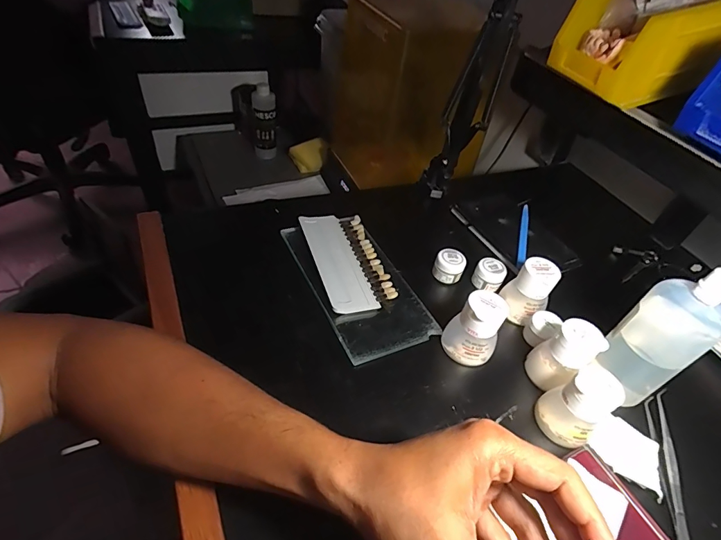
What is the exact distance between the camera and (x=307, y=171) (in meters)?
0.97

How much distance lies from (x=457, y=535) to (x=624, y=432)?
24.0 centimetres

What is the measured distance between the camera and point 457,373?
0.39 meters

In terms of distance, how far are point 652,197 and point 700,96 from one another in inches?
12.40

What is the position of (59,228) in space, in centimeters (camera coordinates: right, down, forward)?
(-111.3, -14.8, 153.3)

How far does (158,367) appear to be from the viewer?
26.0 centimetres

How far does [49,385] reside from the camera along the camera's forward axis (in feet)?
0.89

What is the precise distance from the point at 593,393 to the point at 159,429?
314 millimetres

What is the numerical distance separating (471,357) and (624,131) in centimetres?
53.0

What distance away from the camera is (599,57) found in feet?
1.41

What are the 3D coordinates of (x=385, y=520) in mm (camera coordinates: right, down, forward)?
(13, 130, 202)

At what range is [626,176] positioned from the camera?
67.0 centimetres

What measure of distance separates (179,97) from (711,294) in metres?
1.15

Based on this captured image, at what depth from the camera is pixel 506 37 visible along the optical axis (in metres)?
0.43

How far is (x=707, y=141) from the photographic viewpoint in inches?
14.16

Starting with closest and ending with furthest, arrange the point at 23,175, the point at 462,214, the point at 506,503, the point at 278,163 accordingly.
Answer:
1. the point at 506,503
2. the point at 462,214
3. the point at 278,163
4. the point at 23,175

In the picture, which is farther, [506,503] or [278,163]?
[278,163]

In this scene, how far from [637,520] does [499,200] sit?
0.40 meters

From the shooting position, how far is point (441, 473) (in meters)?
0.21

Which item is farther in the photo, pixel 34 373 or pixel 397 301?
pixel 397 301

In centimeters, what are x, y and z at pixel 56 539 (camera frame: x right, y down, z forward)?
(-70.2, 62.5, 90.7)

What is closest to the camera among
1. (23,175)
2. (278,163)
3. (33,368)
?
(33,368)

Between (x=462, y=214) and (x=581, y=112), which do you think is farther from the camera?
(x=581, y=112)
